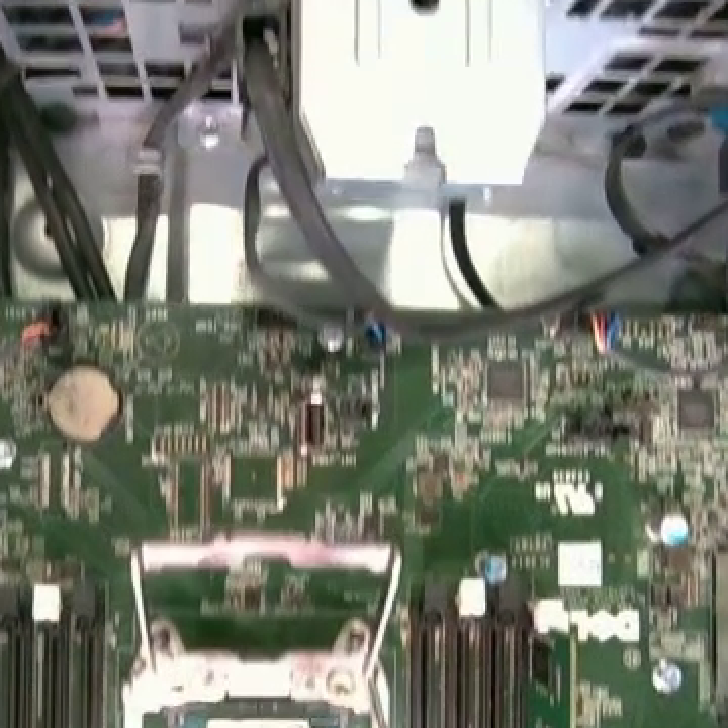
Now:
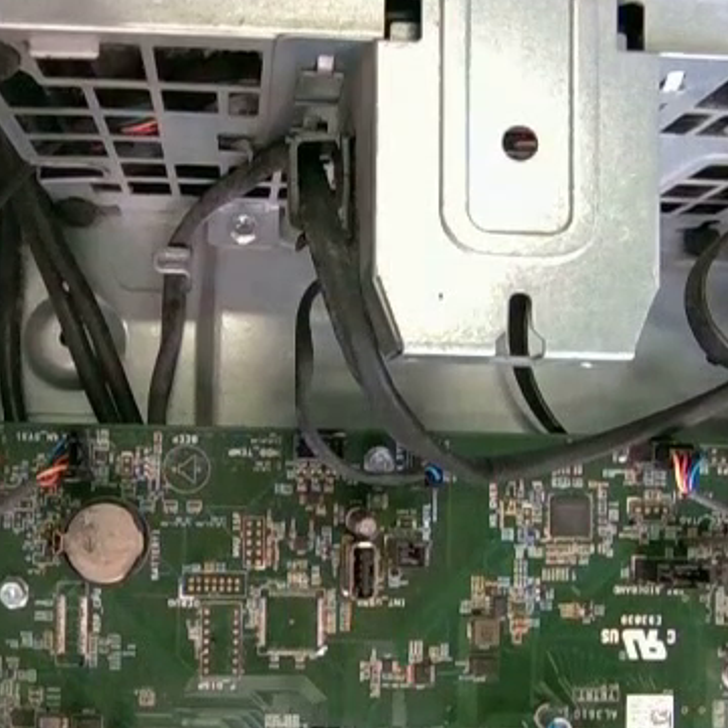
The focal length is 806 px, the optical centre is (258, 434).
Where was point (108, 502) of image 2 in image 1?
[87, 368]
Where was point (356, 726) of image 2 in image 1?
[314, 572]
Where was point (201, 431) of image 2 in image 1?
[170, 306]
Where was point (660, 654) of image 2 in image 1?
[588, 508]
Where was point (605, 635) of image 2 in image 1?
[538, 491]
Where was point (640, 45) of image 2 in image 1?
out of view
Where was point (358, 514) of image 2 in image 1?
[312, 377]
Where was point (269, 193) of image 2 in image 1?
[231, 95]
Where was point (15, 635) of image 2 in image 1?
[4, 490]
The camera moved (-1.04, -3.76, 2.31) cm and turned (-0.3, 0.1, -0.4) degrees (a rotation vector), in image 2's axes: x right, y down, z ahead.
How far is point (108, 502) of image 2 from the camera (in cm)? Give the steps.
In image 1: (87, 368)
Lens distortion: small
With the camera's turn undone = (87, 368) rotated by (0.3, -0.1, 0.4) degrees = (86, 363)
Shift in y = 363 − 502 = -139 px
Pixels from centre = 363 − 434 = -71 px
Depth = (focal length × move down − pixels from centre × move ahead) ÷ shift = (806 × (-3.76) − (-71) × 2.31) ÷ (-139) = (-3030.56 − (-164.01)) ÷ (-139) = -2866.55 ÷ (-139) = 20.6 cm
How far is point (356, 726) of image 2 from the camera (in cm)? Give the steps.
In image 1: (314, 572)
Lens distortion: small
With the camera's turn undone = (314, 572) rotated by (0.3, -0.1, 0.4) degrees = (312, 568)
Shift in y = 568 − 726 = -158 px
Pixels from centre = 568 − 434 = 134 px
Depth = (focal length × move down − pixels from centre × move ahead) ÷ shift = (806 × (-3.76) − 134 × 2.31) ÷ (-158) = (-3030.56 − 309.54) ÷ (-158) = -3340.1 ÷ (-158) = 21.1 cm
